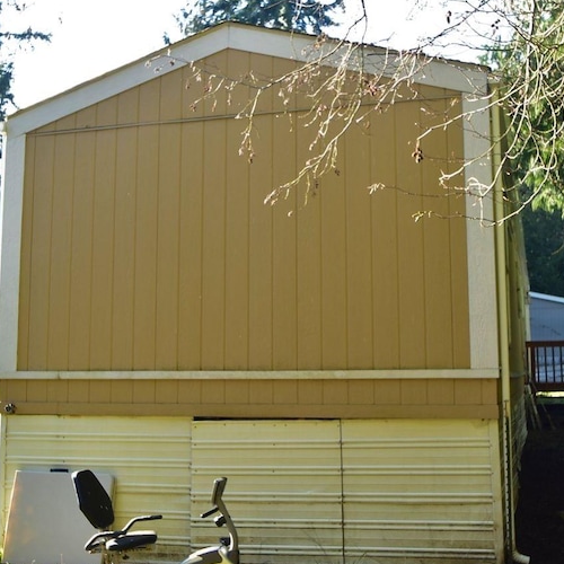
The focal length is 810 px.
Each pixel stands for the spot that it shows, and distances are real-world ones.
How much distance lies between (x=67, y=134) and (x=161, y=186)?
1002mm

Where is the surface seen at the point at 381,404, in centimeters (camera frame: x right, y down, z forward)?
(75, 92, 607)

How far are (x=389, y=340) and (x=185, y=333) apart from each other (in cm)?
162

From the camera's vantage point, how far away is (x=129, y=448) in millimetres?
6447

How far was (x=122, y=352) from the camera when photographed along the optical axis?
6536 mm

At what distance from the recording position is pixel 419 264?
20.1ft

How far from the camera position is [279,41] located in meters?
6.53

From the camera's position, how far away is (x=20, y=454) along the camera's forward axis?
21.8 ft

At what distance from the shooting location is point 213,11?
2287 cm

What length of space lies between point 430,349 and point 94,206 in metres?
3.01

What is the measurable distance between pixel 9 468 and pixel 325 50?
14.1ft

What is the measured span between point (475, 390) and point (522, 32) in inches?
103

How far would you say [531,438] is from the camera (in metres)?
12.0

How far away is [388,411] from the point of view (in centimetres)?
605

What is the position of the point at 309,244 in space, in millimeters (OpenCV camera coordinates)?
(216, -296, 6333)

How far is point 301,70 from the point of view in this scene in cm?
504

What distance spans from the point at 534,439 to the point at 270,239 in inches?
281

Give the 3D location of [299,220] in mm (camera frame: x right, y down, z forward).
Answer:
(137, -485, 6367)
